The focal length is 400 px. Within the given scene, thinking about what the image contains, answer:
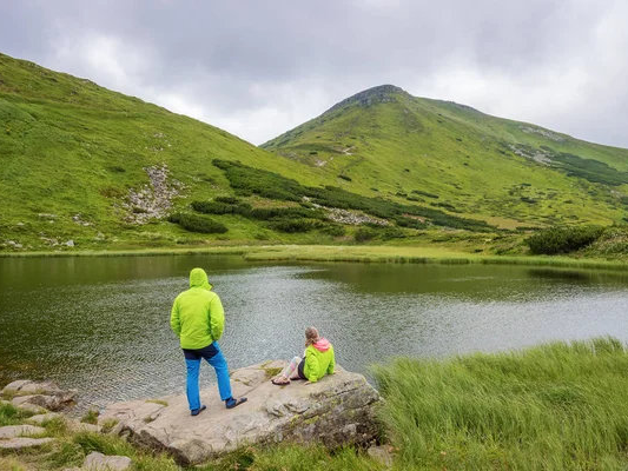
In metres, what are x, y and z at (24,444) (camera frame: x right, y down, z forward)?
(-6.51, 4.70, 8.98)

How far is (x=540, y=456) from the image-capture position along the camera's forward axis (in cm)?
733

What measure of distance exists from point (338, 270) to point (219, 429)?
45.6m

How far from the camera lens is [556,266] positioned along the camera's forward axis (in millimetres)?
54218

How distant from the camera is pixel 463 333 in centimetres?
2303

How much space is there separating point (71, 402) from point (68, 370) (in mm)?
3707

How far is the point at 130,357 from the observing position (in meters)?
19.6

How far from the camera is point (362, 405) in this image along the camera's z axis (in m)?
10.6

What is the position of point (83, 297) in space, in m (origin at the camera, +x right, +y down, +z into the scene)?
(-19.60, 5.27, 33.98)

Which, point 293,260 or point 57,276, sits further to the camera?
point 293,260

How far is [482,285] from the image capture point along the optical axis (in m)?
40.0

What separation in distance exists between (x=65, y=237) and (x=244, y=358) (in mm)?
73202

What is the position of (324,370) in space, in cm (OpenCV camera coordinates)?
(29, 374, 1115)

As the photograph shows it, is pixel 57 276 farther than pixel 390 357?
Yes

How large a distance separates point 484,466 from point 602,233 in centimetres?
6485

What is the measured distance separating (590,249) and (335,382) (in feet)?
202

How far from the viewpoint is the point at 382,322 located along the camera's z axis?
1009 inches

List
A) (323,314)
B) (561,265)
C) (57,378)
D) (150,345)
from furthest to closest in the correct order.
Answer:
(561,265) > (323,314) > (150,345) > (57,378)

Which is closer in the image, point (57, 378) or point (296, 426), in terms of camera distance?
point (296, 426)

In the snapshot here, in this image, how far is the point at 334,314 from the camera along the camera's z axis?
2797 cm

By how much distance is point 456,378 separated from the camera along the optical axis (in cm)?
1278

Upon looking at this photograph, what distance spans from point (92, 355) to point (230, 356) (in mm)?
6865

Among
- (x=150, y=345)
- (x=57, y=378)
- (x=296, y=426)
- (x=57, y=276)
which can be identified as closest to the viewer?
(x=296, y=426)
